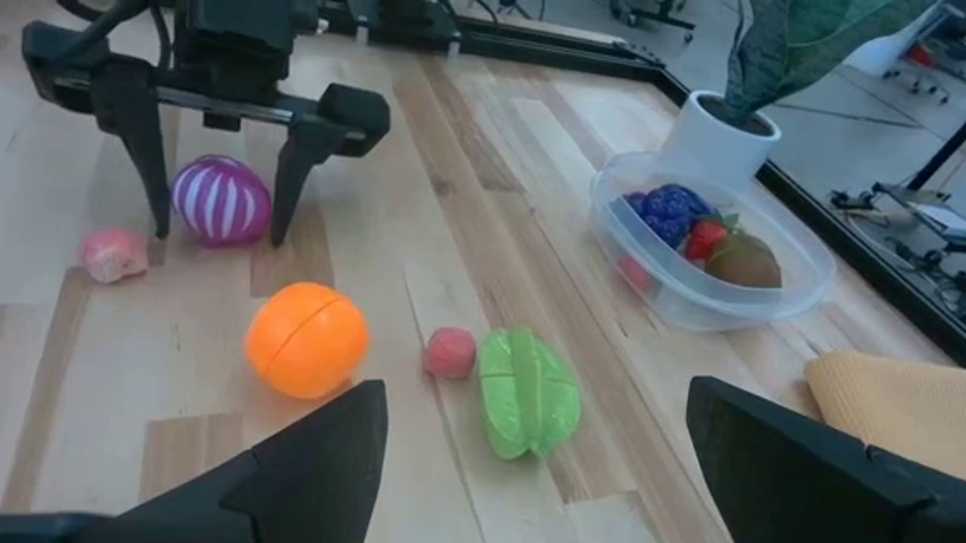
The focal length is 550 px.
the ball at (221, 201) left/right of gripper:
Left
the ball at (221, 201) forward offset from the gripper tips along the tool axis:
7.7 inches
